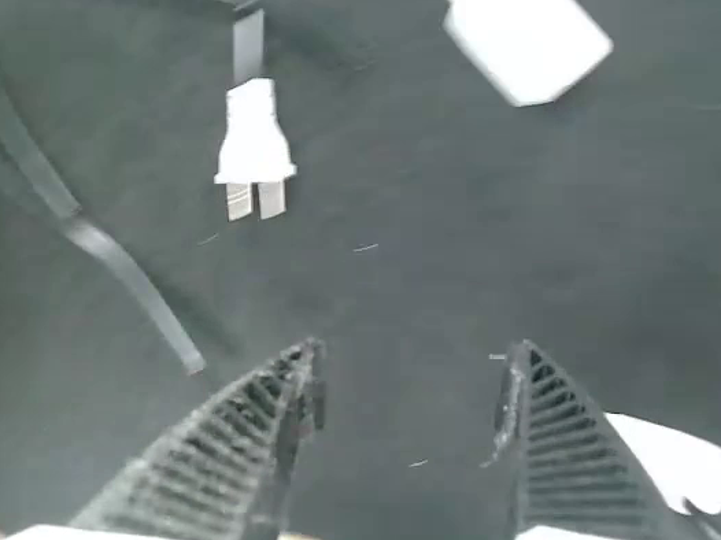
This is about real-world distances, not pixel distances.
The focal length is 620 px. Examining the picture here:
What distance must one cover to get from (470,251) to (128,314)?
0.454 feet

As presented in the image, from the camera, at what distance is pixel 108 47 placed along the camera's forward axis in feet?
0.792

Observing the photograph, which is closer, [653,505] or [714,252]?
[653,505]

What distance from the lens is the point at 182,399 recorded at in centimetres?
24.9

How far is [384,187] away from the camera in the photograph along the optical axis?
251 mm

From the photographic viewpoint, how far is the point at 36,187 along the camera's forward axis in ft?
0.791

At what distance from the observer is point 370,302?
25.2cm

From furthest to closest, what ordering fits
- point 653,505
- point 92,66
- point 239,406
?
point 92,66 > point 239,406 > point 653,505

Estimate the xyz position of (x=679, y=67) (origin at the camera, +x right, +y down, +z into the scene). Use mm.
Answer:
(136, -86, 259)

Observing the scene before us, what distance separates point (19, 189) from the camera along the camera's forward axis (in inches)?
9.48

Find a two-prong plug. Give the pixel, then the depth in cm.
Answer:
(254, 148), 24.6 cm

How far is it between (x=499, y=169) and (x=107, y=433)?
0.189 metres

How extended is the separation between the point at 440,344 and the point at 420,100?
10.1 cm

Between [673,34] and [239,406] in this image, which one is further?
[673,34]

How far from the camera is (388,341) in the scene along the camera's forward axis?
0.833 feet

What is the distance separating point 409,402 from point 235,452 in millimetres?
168

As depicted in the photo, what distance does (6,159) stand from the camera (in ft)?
0.788

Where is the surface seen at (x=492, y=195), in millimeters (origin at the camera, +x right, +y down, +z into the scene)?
(55, -31, 254)
